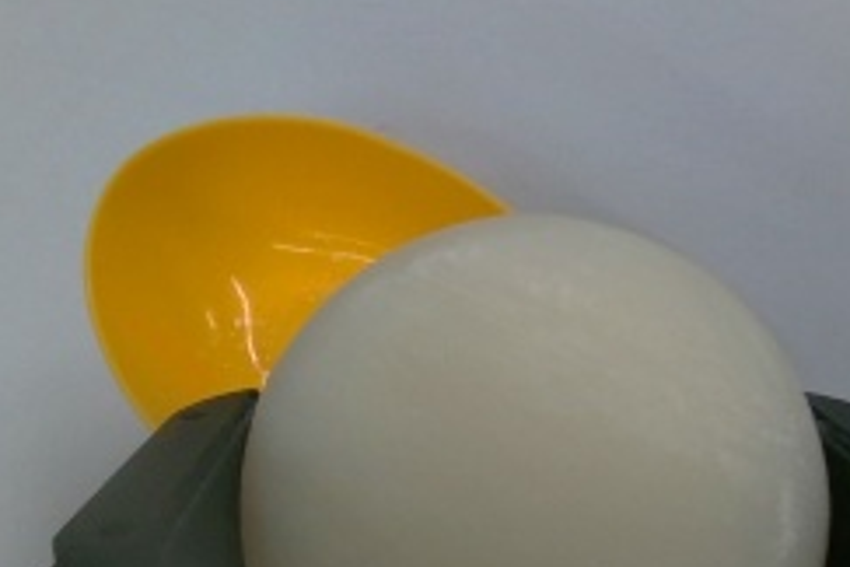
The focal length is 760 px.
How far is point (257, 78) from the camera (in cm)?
23.1
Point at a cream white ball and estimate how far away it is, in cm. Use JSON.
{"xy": [533, 470], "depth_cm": 7.5}
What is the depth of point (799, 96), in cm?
20.4
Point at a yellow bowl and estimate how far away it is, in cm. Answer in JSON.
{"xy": [260, 204], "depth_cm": 16.9}
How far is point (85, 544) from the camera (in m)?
0.067
